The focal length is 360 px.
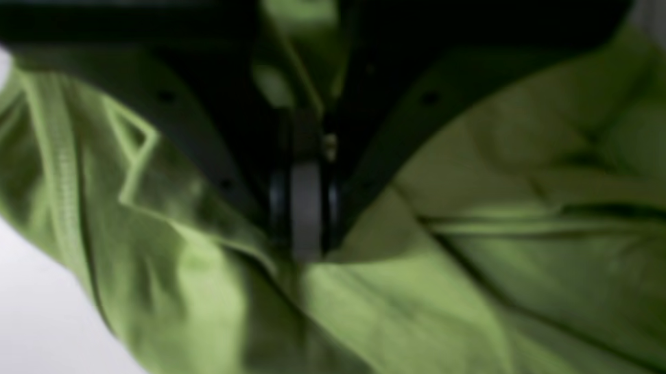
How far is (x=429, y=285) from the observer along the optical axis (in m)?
0.118

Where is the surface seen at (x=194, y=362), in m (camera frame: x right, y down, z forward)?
(-0.040, 0.051, 0.102)

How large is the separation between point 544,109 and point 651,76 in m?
0.044

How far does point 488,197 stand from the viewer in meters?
0.127

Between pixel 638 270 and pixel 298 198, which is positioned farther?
pixel 638 270

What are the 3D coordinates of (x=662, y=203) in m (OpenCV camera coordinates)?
(0.110, 0.006, 0.134)

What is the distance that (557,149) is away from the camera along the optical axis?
13.8 cm

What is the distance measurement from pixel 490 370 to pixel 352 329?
0.043m

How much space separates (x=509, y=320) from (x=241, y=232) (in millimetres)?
87

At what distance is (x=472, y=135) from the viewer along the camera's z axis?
13.2cm

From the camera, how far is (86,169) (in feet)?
0.335

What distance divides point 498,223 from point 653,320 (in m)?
0.061

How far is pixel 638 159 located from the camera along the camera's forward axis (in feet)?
0.461

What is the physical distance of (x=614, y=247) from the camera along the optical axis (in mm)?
132

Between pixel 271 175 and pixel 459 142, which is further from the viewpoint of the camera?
pixel 459 142

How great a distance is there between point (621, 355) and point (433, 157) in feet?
0.286

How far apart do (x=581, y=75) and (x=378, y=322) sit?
0.112 m

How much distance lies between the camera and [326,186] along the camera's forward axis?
0.308ft

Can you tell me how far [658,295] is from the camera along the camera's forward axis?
132mm

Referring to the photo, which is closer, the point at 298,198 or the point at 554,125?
the point at 298,198

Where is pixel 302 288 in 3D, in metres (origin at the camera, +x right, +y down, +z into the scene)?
(-0.010, 0.033, 0.115)
